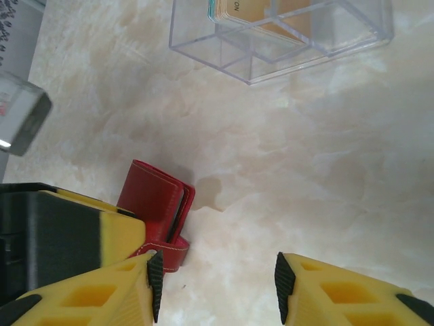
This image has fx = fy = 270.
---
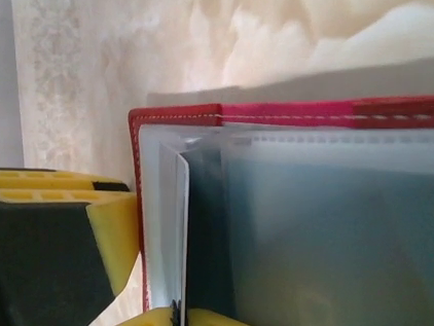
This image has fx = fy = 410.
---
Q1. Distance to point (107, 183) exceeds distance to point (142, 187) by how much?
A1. ~0.027 m

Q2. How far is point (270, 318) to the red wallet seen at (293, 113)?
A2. ~0.048 m

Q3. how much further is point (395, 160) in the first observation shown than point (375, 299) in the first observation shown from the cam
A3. ~0.079 m

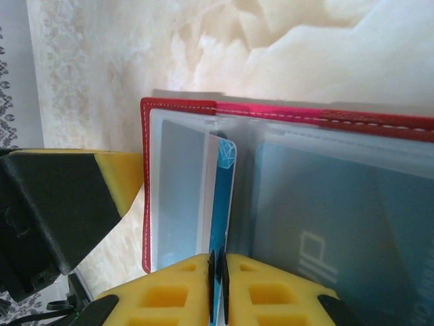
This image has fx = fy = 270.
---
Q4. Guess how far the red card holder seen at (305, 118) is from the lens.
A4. ~0.077 m

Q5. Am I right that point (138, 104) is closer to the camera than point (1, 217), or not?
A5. no

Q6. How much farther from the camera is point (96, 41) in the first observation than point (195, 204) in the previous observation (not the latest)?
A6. 0.273 m

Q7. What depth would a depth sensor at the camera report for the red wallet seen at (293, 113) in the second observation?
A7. ~0.087 m

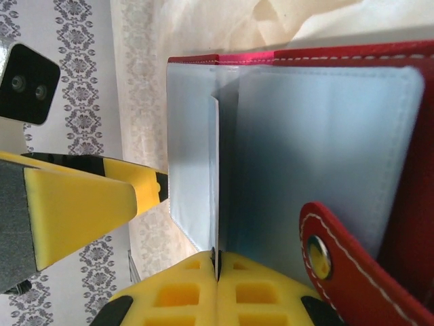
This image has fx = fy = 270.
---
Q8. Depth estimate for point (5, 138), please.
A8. ~0.164 m

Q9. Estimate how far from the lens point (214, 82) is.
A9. ~0.107 m

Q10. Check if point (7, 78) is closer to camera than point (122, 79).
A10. yes

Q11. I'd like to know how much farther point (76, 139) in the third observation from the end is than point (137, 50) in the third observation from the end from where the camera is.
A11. ~0.100 m

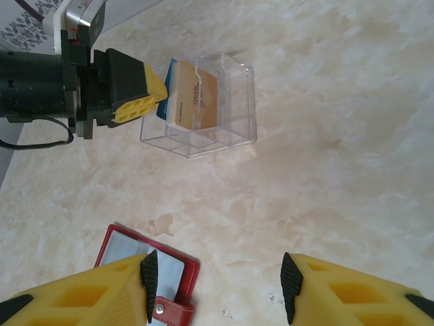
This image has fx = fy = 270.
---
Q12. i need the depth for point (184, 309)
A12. ~0.260 m

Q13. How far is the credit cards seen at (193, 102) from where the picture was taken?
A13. ~0.286 m

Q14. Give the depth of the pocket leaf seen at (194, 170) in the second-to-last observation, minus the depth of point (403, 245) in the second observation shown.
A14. 0.065 m

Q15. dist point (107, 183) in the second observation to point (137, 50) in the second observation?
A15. ~0.058 m

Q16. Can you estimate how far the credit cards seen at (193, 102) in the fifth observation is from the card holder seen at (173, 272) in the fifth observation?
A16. ~0.186 m

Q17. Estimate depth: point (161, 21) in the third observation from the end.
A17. ~0.131 m

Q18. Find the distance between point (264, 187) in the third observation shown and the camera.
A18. ~0.090 m

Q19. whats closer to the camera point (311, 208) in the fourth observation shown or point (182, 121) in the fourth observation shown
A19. point (311, 208) in the fourth observation shown

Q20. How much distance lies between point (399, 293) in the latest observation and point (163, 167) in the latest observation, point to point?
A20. ~0.324 m

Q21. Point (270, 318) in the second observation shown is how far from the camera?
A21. ~0.096 m

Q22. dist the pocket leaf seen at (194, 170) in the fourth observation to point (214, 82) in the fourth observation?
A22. ~0.045 m

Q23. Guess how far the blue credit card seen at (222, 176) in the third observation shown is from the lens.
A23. ~0.095 m

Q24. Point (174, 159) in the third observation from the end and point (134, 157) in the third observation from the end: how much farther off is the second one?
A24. ~0.022 m

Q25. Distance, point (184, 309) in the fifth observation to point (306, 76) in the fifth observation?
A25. ~0.276 m

